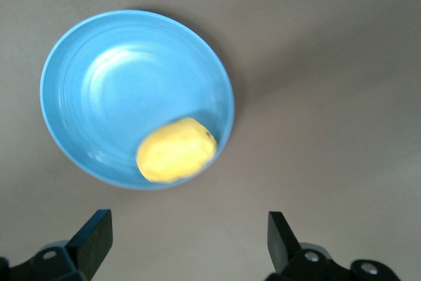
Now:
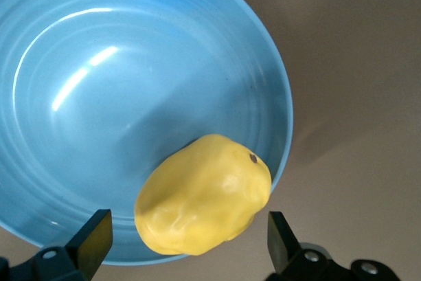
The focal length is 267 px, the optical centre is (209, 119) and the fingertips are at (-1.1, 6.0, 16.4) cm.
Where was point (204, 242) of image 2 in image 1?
[173, 173]
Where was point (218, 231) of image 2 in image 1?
[182, 167]
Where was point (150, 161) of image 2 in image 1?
[151, 125]
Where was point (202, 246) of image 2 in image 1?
[172, 175]
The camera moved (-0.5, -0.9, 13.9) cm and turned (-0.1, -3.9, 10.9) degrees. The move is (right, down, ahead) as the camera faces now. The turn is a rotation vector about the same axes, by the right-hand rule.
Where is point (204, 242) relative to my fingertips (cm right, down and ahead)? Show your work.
Same point in image 1: (173, 173)
Lens distortion: small
Without the rotation = (173, 173) rotated by (0.1, 3.9, -10.9) degrees = (202, 176)
Parallax in y = 176 − 242 = -66 px
Pixels from centre = 176 − 119 = 57 px
Depth = (focal length × move down − pixels from centre × move ahead) ÷ parallax = (267 × (-0.9) − 57 × 13.9) ÷ (-66) = (-240.3 − 792.3) ÷ (-66) = -1032.6 ÷ (-66) = 15.6 cm
Right of the camera = (x − centre x) × depth ÷ focal length = (204 − 209) × 15.6 ÷ 267 = -0.3 cm
Down from the camera = (y − centre y) × depth ÷ focal length = (242 − 119) × 15.6 ÷ 267 = 7.2 cm
Offset = (right, down, depth) − fingertips = (-0.3, 7.2, 15.6) − (-1.1, 6.0, 16.4) = (0.8, 1.2, -0.8) cm
Between the fingers? maybe
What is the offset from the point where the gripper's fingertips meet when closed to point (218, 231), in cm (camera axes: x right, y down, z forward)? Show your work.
Same point in image 1: (182, 167)
Lens distortion: small
Without the rotation = (182, 167) rotated by (0.1, 3.9, -10.9) degrees = (210, 169)
Parallax in y = 169 − 231 = -62 px
Pixels from centre = 169 − 119 = 50 px
Depth = (focal length × move down − pixels from centre × move ahead) ÷ parallax = (267 × (-0.9) − 50 × 13.9) ÷ (-62) = (-240.3 − 695) ÷ (-62) = -935.3 ÷ (-62) = 15.1 cm
Right of the camera = (x − centre x) × depth ÷ focal length = (218 − 209) × 15.1 ÷ 267 = 0.5 cm
Down from the camera = (y − centre y) × depth ÷ focal length = (231 − 119) × 15.1 ÷ 267 = 6.3 cm
Offset = (right, down, depth) − fingertips = (0.5, 6.3, 15.1) − (-1.1, 6.0, 16.4) = (1.6, 0.3, -1.3) cm
Between the fingers? yes
